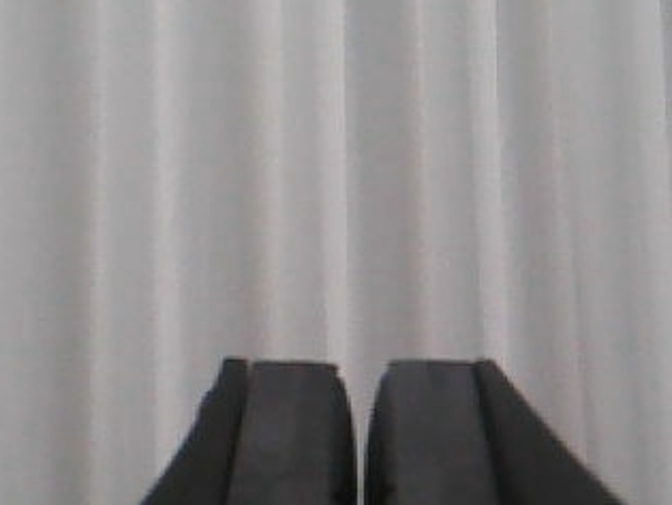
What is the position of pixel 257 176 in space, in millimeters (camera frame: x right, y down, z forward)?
(-61, -60, 823)

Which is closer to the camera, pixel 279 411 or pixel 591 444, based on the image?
pixel 279 411

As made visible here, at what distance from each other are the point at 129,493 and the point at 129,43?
351mm

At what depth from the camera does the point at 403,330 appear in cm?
81.5

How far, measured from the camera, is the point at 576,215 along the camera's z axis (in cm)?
83.2

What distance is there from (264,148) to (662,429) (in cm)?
38.3

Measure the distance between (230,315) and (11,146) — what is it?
0.710 ft

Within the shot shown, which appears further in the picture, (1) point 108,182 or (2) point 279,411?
(1) point 108,182

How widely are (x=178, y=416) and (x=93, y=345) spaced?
8.9cm

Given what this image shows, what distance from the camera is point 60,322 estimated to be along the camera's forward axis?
83.4cm

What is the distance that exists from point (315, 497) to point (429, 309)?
0.728 meters

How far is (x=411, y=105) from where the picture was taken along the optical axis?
32.31 inches

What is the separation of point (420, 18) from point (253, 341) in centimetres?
28.7

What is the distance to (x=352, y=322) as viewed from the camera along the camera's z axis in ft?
2.659

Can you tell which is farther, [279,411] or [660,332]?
[660,332]

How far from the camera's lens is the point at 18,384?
0.831 meters

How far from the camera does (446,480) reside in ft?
0.317

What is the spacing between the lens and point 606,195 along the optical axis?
0.831 m

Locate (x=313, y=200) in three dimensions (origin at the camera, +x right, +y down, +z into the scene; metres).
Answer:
(-0.018, -0.041, 0.820)

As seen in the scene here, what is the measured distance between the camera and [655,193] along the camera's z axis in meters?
0.825

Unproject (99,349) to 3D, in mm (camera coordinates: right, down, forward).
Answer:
(-185, 75, 834)
